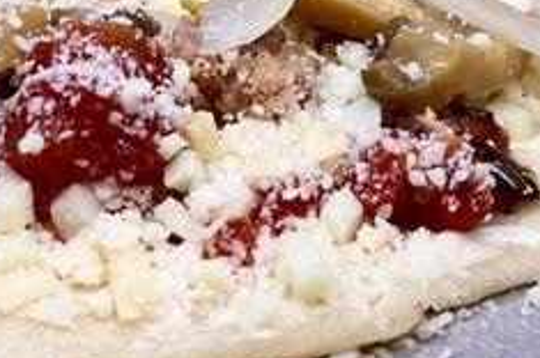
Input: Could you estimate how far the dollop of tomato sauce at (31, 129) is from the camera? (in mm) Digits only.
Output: 285
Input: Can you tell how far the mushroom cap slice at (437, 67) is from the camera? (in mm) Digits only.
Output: 306
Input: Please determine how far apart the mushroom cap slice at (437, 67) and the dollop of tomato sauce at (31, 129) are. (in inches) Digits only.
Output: 2.6
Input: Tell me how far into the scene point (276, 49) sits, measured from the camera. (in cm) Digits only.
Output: 31.5
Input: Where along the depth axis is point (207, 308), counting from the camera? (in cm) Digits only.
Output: 27.1
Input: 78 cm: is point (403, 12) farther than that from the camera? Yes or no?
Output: No.
